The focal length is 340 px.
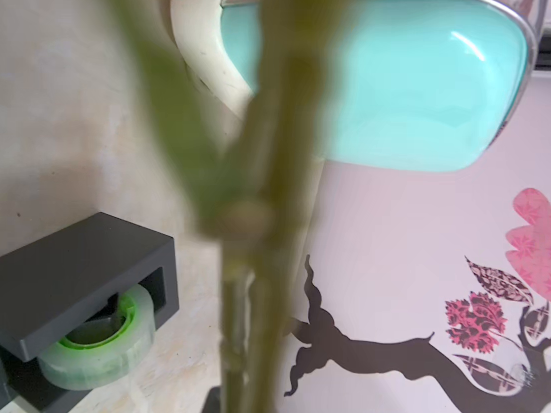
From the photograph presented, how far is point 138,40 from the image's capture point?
190 millimetres

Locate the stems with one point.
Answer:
(249, 291)

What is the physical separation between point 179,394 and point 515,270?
52.6 centimetres

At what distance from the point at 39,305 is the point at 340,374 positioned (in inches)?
23.52

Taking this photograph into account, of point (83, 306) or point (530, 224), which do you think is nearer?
point (83, 306)

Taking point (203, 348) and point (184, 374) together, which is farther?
point (203, 348)

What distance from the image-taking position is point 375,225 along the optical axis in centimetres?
63.7

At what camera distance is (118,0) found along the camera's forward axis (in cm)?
17.2

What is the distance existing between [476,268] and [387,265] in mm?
129

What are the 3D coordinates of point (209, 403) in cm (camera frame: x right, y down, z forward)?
(-1.7, 4.7, 8.3)

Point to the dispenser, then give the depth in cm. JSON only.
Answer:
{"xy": [0, 344], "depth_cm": 11.2}

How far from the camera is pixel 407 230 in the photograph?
619mm

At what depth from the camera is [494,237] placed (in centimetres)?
57.7

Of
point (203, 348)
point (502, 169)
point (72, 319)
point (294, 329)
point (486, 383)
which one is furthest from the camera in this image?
point (294, 329)

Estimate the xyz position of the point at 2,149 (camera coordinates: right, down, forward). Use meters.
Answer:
(-0.118, -0.023, 0.131)

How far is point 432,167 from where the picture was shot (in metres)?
0.329

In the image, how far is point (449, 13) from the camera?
0.521ft

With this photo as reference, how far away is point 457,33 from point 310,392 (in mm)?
614

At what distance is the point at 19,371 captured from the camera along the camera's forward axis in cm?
12.0
